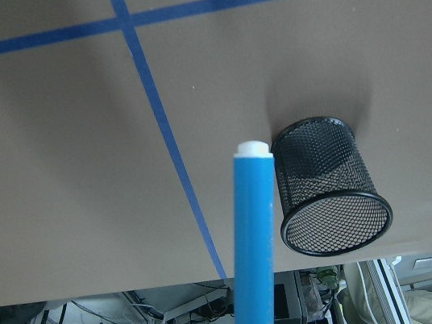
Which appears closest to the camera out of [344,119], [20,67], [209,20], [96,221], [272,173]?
[272,173]

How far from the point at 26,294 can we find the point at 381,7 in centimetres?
59.3

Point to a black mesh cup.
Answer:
(330,191)

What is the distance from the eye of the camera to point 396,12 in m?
0.28

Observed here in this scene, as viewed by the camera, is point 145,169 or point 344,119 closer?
point 344,119

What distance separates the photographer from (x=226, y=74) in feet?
1.02

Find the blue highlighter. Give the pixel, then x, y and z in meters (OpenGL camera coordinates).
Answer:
(253, 251), at (0.012, -0.029, -0.119)

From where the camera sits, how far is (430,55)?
302mm

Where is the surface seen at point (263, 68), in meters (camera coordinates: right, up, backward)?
(0.039, 0.077, -0.307)

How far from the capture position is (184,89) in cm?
31.9

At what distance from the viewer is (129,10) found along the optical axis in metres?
0.27

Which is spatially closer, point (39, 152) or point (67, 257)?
point (39, 152)

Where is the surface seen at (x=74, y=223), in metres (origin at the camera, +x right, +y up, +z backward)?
(-0.169, -0.074, -0.446)

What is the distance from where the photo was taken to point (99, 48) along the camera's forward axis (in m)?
0.29

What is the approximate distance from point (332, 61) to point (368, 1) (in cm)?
5.1

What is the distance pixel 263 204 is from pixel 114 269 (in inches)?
17.95

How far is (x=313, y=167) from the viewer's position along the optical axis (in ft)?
1.02

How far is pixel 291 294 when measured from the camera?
1.54 m

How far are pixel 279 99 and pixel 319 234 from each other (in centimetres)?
13.2
